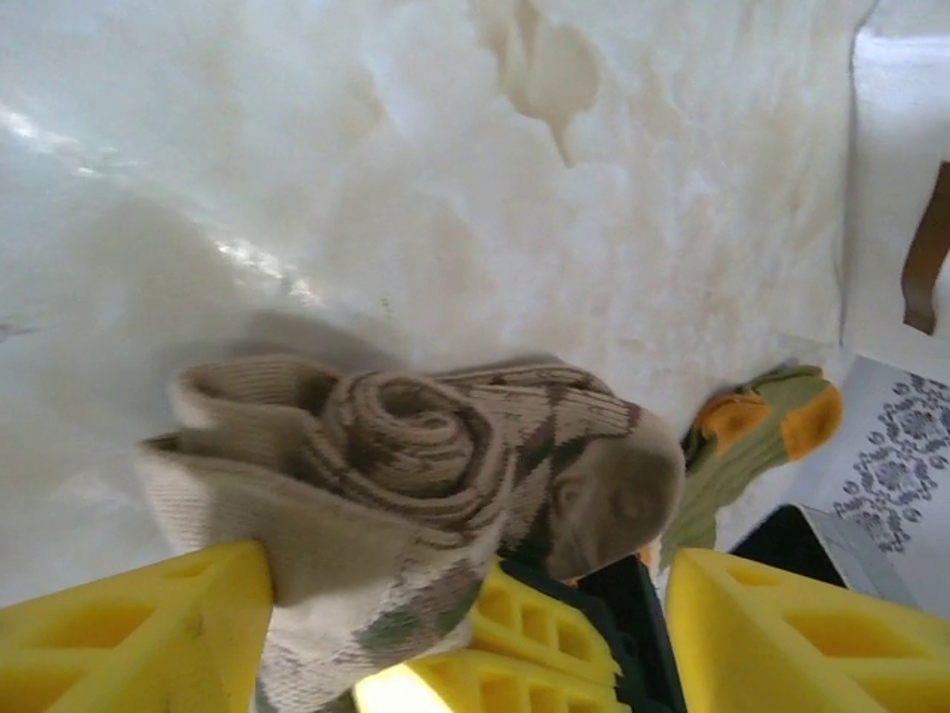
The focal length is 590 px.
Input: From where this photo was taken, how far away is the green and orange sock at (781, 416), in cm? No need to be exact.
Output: 40
